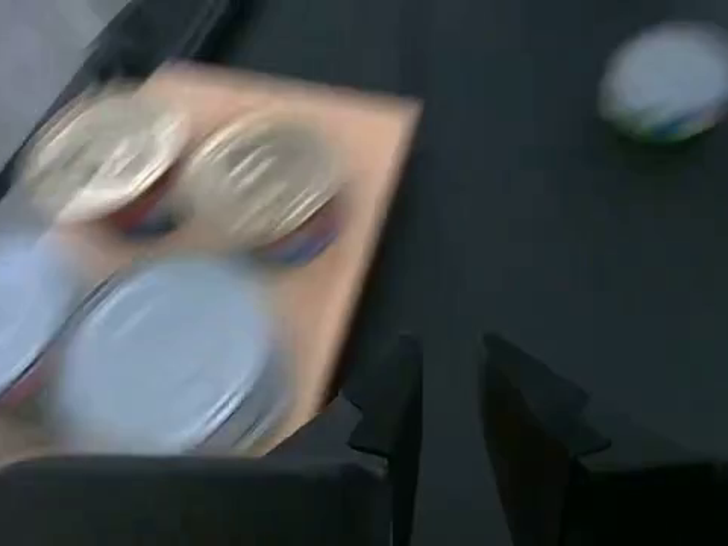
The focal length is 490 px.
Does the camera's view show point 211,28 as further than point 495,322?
Yes

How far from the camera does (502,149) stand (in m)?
0.36

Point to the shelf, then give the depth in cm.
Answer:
(367, 167), 31.2 cm

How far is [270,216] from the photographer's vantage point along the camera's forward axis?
0.26 meters

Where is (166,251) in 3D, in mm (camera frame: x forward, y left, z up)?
(298, 116, 13)

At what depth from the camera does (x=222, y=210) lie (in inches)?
10.34

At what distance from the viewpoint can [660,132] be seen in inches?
13.77

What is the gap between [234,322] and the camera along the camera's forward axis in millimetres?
207

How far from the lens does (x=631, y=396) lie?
0.27m

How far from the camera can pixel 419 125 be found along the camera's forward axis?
38.2 cm

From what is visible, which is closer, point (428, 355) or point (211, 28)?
point (428, 355)

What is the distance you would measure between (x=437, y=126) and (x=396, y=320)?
0.16 meters

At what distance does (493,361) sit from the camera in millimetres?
91

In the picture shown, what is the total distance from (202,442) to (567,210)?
27.1cm

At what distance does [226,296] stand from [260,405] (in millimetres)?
48

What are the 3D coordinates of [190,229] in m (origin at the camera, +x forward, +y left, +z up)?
(0.301, 0.102, 0.026)

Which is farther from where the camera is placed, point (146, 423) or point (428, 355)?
point (428, 355)

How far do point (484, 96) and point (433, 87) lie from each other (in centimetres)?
4.3
